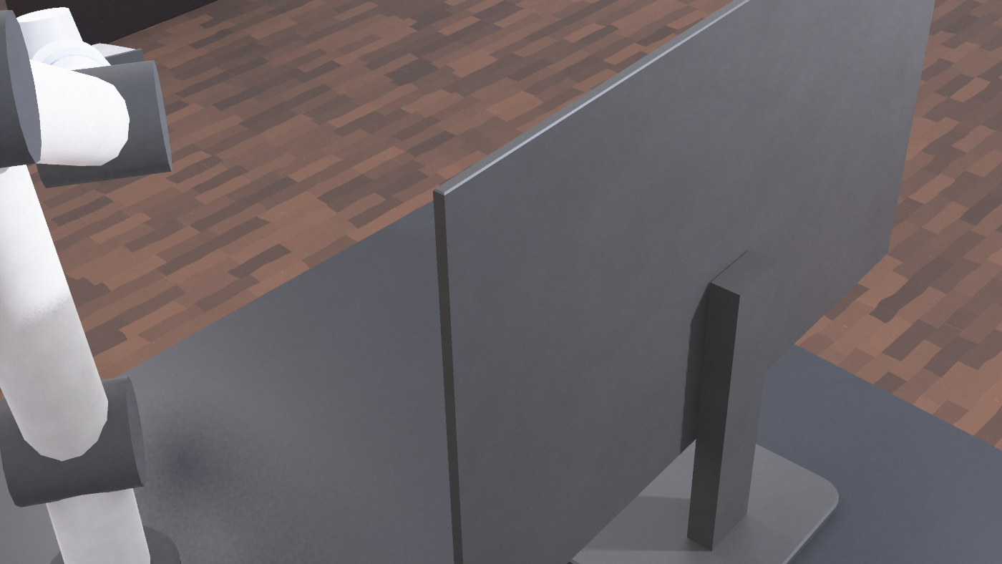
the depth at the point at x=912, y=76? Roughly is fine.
About 1.15 m

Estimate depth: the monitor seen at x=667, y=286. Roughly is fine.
About 0.94 m

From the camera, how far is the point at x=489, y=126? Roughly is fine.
About 2.94 m

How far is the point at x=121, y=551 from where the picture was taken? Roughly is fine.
About 1.05 m

